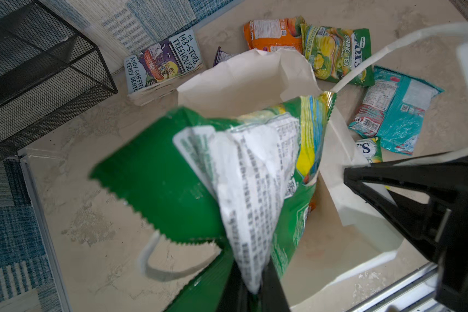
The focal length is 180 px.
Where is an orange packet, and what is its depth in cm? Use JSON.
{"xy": [268, 35], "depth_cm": 42.4}
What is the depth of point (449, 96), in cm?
40.2
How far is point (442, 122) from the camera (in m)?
0.396
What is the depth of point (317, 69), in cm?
39.6
